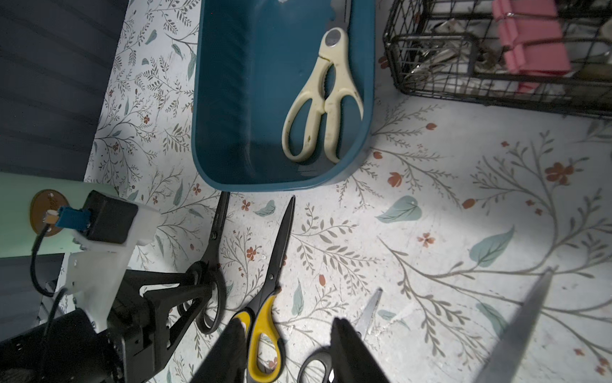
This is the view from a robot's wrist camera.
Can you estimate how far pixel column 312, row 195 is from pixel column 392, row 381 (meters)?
Roughly 0.153 metres.
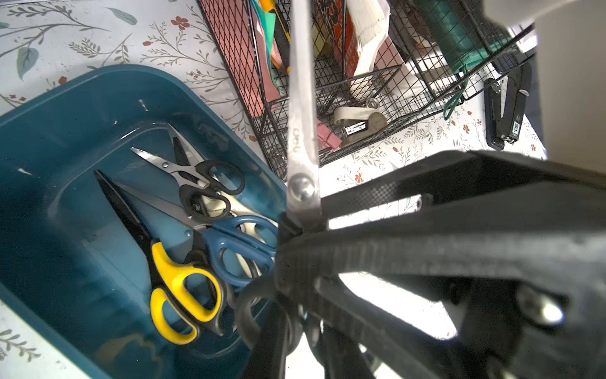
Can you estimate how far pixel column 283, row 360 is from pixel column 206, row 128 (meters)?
Roughly 0.191 metres.
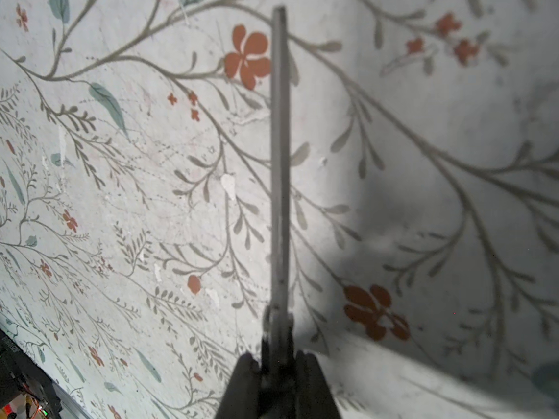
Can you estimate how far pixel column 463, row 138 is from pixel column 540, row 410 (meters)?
Roughly 0.065 metres.
